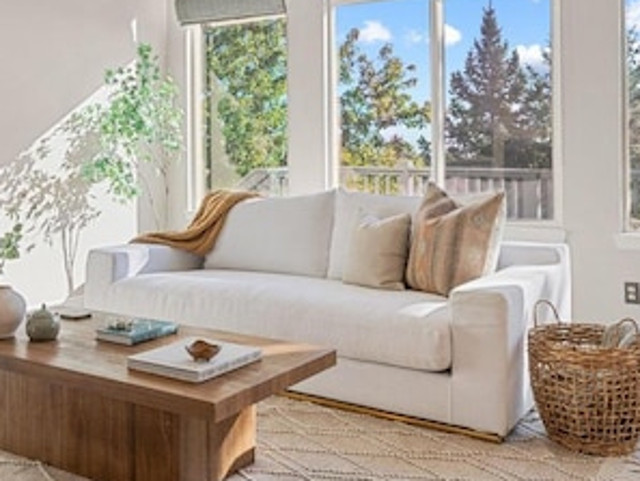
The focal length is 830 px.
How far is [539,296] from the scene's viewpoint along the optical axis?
3.39 meters

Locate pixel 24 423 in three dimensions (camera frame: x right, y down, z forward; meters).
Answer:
(-1.01, 0.63, 2.77)

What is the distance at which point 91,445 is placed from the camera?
8.61 ft

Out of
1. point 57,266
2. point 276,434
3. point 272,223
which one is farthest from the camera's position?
point 57,266

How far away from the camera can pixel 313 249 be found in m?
4.04

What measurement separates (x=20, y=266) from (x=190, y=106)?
1715 millimetres

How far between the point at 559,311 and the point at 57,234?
2.90m

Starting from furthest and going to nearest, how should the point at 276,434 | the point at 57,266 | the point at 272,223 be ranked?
the point at 57,266 > the point at 272,223 > the point at 276,434

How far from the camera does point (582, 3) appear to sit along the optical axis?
435 centimetres

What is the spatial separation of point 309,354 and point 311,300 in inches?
28.4

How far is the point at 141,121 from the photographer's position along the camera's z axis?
5.07m

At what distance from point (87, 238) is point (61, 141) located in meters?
0.66

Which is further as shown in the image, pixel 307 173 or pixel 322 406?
pixel 307 173

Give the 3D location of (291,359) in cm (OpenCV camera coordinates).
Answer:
(-9, 36, 262)

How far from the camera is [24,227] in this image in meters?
4.68

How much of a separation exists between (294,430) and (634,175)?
231 cm

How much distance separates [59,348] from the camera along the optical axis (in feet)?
8.71

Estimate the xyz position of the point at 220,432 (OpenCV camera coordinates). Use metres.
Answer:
(-0.32, 0.60, 2.63)

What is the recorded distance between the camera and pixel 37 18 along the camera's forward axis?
15.3 ft

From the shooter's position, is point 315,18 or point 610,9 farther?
point 315,18

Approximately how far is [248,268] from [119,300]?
0.69 metres

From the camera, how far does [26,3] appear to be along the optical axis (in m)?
4.57
